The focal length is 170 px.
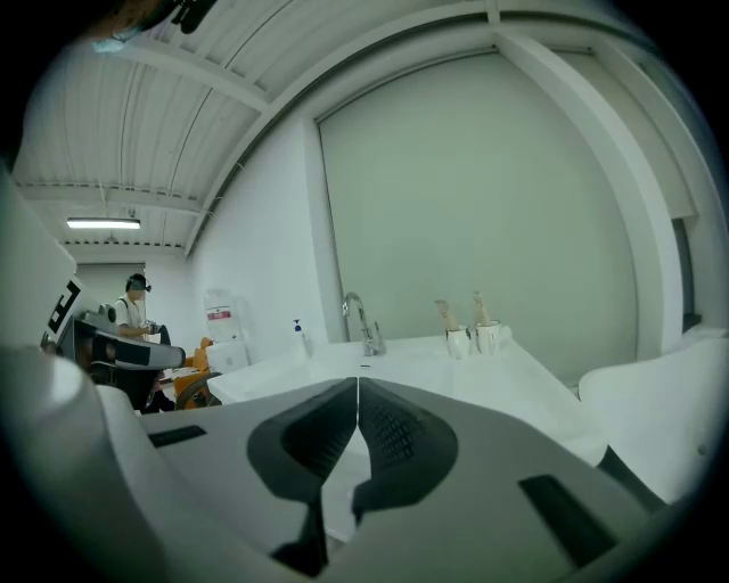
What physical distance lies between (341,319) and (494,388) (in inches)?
30.72

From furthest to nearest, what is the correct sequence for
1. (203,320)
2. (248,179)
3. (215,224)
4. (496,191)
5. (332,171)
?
(203,320)
(215,224)
(248,179)
(332,171)
(496,191)

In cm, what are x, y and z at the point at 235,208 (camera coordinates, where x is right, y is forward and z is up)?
(-129.6, 142.1, 85.8)

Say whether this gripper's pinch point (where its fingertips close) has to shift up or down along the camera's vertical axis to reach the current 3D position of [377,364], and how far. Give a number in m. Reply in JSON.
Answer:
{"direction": "down", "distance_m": 0.207}

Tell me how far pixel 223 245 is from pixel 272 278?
1.152 metres

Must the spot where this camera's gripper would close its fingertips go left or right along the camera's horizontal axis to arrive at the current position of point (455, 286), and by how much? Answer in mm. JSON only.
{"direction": "right", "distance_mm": 408}

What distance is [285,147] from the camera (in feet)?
3.313

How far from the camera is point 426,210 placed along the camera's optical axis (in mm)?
737

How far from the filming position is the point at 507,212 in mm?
565

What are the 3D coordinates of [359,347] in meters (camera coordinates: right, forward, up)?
(-0.013, 0.732, -0.241)

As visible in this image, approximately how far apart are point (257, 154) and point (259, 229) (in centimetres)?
89.6

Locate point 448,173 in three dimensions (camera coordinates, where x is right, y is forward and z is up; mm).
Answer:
(410, 675, 570)

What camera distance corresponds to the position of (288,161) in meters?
0.978

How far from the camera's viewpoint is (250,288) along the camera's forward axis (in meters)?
1.221

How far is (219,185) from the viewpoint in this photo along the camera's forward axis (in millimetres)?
1476

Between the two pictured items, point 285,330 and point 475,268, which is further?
point 285,330

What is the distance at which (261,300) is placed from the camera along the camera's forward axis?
1.134m

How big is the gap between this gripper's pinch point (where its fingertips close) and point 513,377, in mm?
403

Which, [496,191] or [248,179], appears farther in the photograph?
[248,179]

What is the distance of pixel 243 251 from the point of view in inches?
50.45

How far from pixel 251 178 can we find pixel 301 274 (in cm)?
125.7

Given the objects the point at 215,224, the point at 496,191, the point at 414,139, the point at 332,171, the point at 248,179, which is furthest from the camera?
the point at 215,224

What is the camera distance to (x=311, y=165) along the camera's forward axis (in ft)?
3.090

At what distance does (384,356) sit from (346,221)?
0.754 meters

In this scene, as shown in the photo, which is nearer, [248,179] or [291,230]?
[291,230]

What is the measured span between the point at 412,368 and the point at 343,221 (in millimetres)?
842

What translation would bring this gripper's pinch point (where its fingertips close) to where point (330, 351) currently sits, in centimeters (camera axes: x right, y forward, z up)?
(-14.0, 67.3, -22.3)
